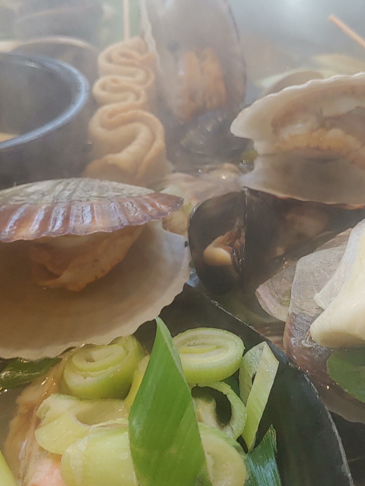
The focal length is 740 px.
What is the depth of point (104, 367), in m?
0.210
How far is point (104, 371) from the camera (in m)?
0.210
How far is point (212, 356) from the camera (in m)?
0.214
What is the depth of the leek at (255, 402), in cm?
20.2
